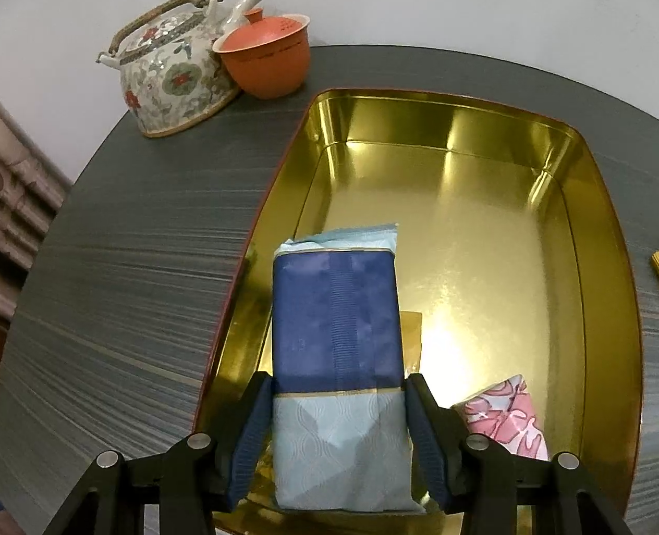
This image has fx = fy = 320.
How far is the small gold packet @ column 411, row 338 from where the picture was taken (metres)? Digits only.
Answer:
0.136
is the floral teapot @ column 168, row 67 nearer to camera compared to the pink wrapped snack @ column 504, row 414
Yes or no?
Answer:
No
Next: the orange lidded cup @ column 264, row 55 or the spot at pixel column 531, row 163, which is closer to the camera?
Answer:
spot at pixel column 531, row 163
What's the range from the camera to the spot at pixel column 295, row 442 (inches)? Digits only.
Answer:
4.0
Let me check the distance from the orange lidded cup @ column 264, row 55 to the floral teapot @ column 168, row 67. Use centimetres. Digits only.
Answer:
9.0
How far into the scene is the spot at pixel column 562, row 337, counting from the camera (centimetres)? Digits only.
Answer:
13.8
